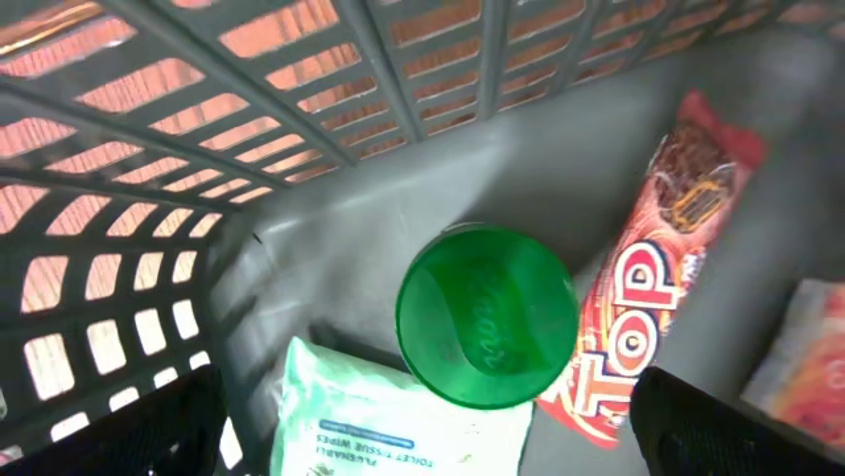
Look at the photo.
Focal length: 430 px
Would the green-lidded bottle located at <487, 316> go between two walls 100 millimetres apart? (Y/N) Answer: Y
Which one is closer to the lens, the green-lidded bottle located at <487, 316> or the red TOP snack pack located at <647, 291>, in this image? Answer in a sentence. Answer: The green-lidded bottle located at <487, 316> and the red TOP snack pack located at <647, 291> differ in depth, and the closer of them is the green-lidded bottle.
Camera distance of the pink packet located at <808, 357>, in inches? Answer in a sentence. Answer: The distance between the lens and the pink packet located at <808, 357> is 7.9 inches.
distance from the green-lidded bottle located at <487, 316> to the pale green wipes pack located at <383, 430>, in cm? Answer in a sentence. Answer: The segment joining the green-lidded bottle located at <487, 316> and the pale green wipes pack located at <383, 430> has a length of 10.7 centimetres.
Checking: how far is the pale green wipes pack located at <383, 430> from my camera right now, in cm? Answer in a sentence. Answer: In camera coordinates, the pale green wipes pack located at <383, 430> has a depth of 21.8 centimetres.
